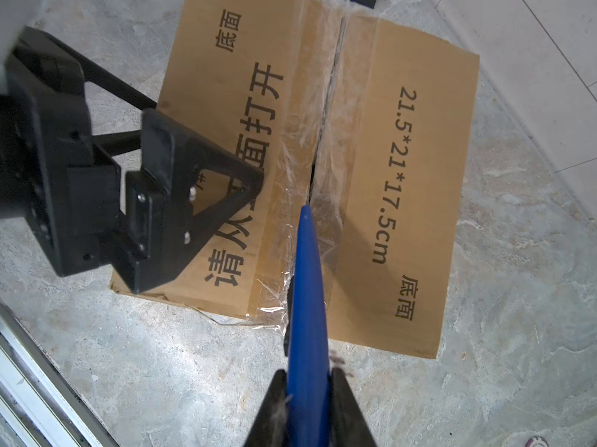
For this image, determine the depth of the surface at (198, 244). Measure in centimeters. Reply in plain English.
Measured from the camera, the surface at (198, 244) is 12.9 centimeters away.
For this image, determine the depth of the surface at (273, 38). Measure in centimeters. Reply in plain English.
Measured from the camera, the surface at (273, 38) is 17.5 centimeters away.
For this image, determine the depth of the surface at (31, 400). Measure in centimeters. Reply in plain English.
Measured from the camera, the surface at (31, 400) is 28.5 centimeters away.
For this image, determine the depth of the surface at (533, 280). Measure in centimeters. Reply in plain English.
Measured from the camera, the surface at (533, 280) is 38.0 centimeters away.
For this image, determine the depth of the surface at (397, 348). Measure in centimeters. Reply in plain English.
Measured from the camera, the surface at (397, 348) is 15.3 centimeters away.
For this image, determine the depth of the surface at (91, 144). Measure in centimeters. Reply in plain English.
Measured from the camera, the surface at (91, 144) is 8.7 centimeters away.
